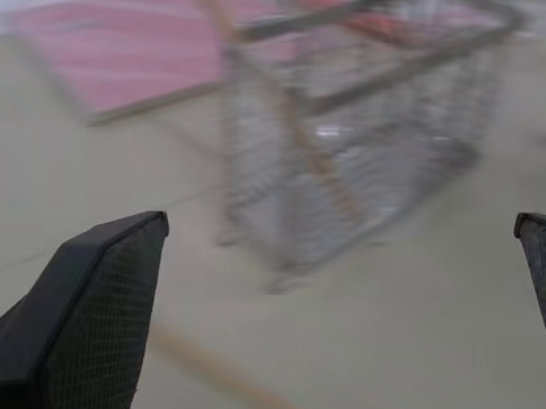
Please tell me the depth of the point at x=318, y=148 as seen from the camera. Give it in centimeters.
31.4 centimeters from the camera.

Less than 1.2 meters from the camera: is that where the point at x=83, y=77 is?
Yes

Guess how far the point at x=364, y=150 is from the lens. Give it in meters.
About 0.396 meters.

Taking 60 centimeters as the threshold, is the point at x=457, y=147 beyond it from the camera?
No

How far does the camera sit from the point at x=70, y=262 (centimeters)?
Looks like 7.3 centimeters.

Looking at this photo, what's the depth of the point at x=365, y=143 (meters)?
That's 0.400 meters.

